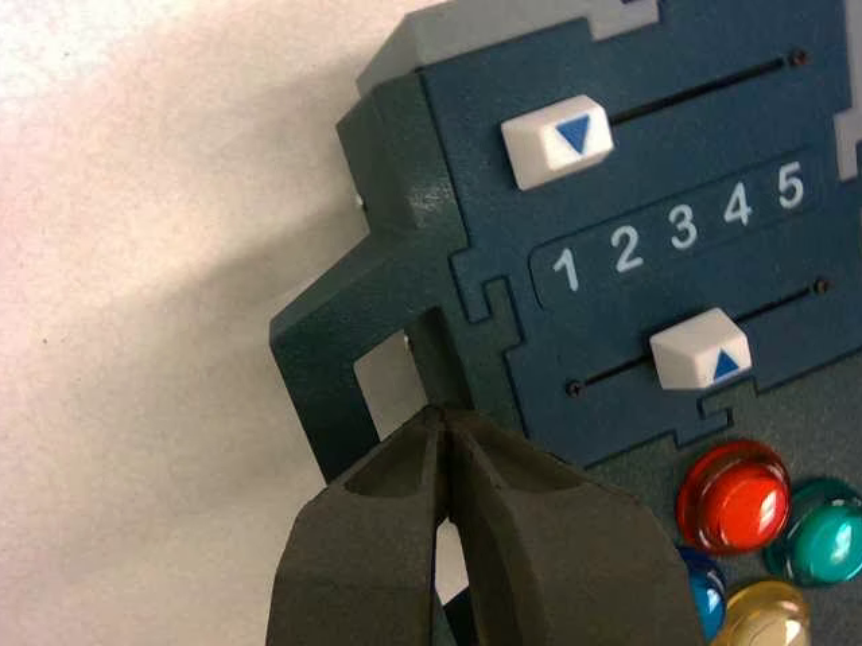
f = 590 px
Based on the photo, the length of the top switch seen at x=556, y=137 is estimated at 2 cm.
